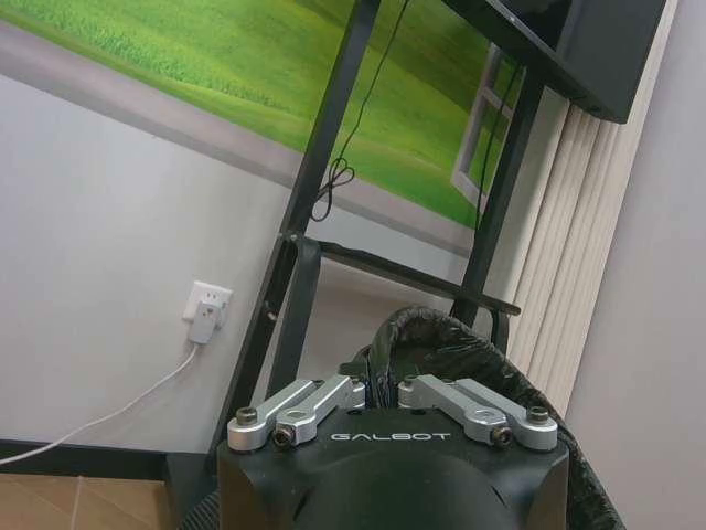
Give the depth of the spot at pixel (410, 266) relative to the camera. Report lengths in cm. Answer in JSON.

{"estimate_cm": 116.8}

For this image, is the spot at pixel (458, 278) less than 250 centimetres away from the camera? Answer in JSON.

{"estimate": true}

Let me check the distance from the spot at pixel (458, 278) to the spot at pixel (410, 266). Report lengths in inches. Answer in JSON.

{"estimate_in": 6.8}

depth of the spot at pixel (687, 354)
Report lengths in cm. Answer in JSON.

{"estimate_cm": 111.3}

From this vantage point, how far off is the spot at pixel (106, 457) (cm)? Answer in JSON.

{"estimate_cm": 87.9}

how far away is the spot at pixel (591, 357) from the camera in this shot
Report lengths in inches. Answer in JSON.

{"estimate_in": 51.8}

